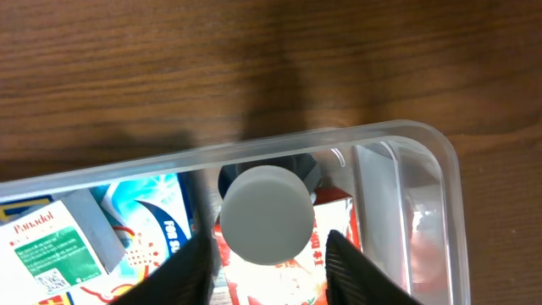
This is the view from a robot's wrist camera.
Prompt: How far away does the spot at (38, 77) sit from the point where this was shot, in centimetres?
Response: approx. 19.6 cm

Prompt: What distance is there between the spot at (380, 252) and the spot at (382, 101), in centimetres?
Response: approx. 11.3 cm

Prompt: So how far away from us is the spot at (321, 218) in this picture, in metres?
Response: approx. 0.166 m

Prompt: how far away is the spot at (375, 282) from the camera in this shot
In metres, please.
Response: approx. 0.065 m

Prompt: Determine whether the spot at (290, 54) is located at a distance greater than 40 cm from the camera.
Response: no

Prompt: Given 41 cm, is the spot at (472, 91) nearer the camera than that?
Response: yes

